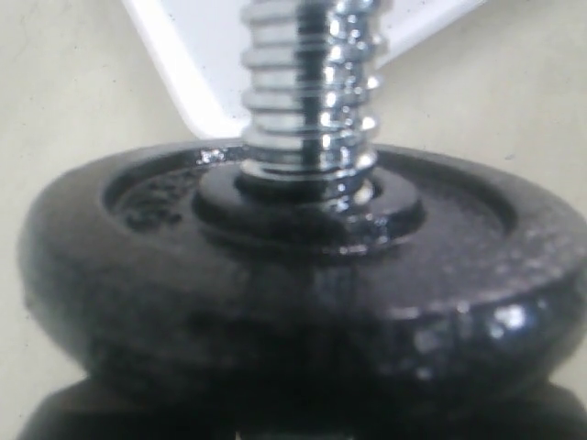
i need the depth for the surface at (194, 67)
Answer in centimetres. Digits only.
28.4
whats closer to the camera the surface at (573, 91) or the surface at (194, 73)
surface at (573, 91)
Distance of the surface at (89, 79) from camera < 10 centimeters?
nope
the depth at the surface at (147, 100) in centimetres? Digits only.
28.8
Is the surface at (474, 71) or the surface at (193, 27) the nearer one?
surface at (474, 71)
Let me check the distance from the surface at (147, 100) to the surface at (194, 67). Answer in centimetres. Digits only.
3.7
